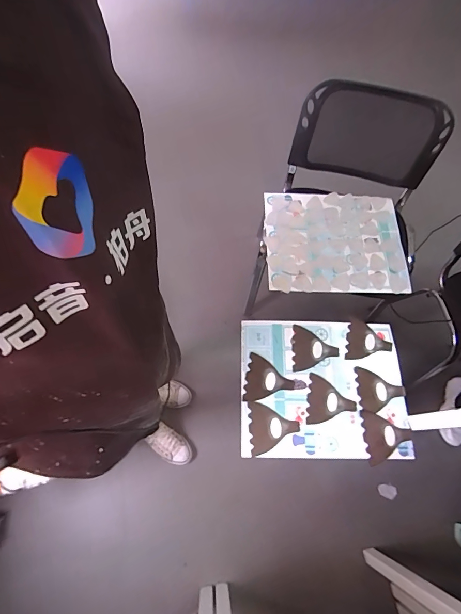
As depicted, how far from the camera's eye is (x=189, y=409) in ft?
4.523

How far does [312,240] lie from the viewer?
119.9 centimetres

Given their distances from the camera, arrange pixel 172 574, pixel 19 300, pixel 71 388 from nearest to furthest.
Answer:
1. pixel 19 300
2. pixel 71 388
3. pixel 172 574

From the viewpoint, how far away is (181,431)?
51.64 inches

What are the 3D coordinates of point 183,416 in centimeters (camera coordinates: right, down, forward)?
(-18.2, 42.6, 135.8)

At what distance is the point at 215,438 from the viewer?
4.387ft

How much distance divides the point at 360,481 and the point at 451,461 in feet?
1.273

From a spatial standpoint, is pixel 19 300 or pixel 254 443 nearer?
pixel 19 300

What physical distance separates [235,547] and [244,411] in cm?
57.6

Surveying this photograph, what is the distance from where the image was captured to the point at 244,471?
4.227 feet

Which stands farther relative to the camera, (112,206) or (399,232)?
(399,232)

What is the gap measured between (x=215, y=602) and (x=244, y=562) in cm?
16.5

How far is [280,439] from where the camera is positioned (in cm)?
92.1

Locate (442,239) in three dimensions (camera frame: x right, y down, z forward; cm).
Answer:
(76.7, -24.4, 126.1)

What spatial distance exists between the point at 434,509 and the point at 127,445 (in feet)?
4.092

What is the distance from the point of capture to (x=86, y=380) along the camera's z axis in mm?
355

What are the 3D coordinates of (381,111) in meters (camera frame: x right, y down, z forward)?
(0.485, -0.631, 1.121)

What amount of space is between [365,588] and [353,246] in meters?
1.149

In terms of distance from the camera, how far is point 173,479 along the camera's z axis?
127.1 centimetres

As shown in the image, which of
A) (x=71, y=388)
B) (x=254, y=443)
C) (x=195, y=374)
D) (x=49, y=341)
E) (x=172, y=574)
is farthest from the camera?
(x=195, y=374)

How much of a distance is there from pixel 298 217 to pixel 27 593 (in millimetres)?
1482

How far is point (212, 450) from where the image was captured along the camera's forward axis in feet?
4.318

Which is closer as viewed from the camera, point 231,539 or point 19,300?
point 19,300
